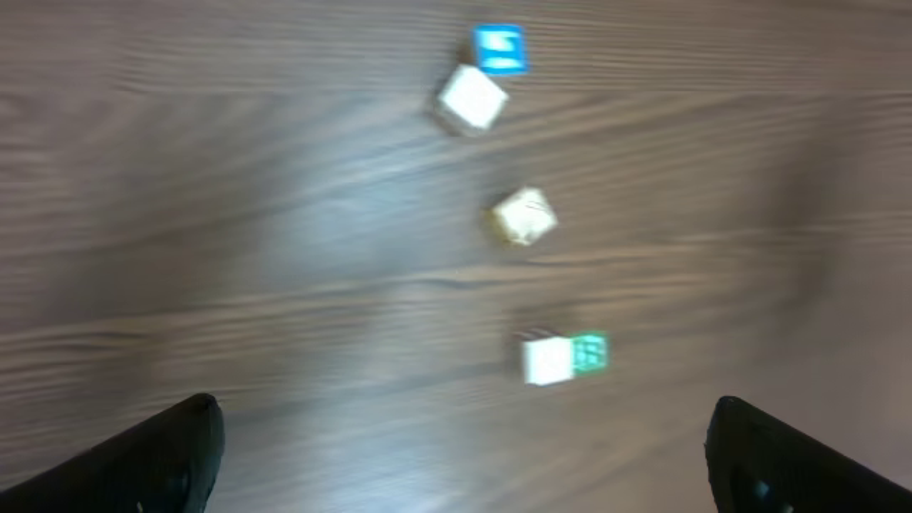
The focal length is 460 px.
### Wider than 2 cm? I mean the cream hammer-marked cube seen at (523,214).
yes

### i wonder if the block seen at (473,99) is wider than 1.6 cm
yes

